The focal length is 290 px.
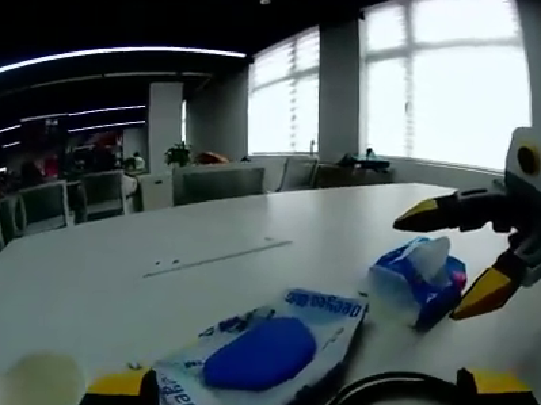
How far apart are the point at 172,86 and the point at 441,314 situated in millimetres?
5972

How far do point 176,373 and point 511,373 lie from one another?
295 millimetres

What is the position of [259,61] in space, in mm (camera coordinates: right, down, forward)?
(-267, -2495, 4659)

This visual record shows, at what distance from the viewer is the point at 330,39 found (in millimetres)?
3181

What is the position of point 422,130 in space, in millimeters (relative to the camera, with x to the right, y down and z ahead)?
(1360, -705, 2326)

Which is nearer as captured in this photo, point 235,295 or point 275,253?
point 235,295

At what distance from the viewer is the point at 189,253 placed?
529 millimetres

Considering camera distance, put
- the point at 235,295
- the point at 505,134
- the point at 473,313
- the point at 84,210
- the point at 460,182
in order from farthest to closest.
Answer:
the point at 84,210, the point at 460,182, the point at 505,134, the point at 235,295, the point at 473,313

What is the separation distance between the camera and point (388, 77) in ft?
8.537

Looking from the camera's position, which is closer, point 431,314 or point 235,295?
point 431,314

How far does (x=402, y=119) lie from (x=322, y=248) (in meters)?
2.466

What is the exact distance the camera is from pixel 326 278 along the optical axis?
40.3 cm

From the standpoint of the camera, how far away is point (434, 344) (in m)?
0.226

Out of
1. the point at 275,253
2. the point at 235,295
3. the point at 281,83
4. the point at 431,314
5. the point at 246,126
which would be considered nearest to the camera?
the point at 431,314

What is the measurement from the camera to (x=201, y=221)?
0.796m

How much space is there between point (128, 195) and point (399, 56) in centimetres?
313.9

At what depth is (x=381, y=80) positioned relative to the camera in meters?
2.681

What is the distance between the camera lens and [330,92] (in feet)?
10.654

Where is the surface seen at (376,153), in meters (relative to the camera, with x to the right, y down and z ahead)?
(1.082, -0.531, 2.830)

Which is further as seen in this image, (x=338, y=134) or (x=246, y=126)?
(x=246, y=126)

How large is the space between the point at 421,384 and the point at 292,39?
457.7cm

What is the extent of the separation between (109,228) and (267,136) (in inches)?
152.39

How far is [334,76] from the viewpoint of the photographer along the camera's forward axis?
3177 millimetres
